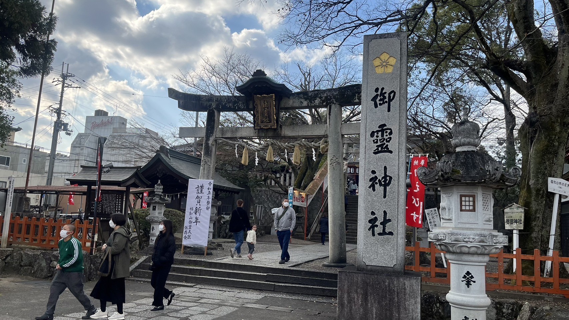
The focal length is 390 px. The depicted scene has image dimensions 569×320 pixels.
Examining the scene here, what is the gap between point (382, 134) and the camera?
7492mm

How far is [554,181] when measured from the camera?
9.02m

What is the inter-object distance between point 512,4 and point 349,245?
13.5 meters

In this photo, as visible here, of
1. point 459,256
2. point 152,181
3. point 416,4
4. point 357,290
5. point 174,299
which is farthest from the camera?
point 152,181

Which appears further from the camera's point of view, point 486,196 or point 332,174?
point 332,174

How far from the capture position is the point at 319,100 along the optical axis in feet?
40.1

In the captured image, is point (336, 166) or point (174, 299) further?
point (336, 166)

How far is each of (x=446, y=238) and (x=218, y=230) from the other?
1729 centimetres

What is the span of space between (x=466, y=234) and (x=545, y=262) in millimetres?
4900

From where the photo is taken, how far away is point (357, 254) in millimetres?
7316

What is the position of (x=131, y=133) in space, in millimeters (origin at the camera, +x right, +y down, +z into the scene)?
(-15599, -2730, 39625)

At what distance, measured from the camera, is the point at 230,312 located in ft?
24.3

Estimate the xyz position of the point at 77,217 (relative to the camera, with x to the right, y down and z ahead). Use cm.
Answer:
(-1217, 341, 2294)

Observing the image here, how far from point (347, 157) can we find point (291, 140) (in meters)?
3.09

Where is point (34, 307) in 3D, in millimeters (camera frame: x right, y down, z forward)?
(-4719, 2790, 7352)

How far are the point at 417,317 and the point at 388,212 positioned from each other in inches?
71.4

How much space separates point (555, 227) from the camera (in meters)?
9.12

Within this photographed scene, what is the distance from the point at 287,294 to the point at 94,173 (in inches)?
343

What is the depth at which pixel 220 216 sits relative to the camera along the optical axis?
68.1 feet

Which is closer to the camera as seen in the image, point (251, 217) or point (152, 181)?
point (152, 181)

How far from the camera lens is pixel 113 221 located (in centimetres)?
655

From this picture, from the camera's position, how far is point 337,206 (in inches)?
444

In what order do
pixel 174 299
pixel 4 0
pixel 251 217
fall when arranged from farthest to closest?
pixel 251 217, pixel 4 0, pixel 174 299
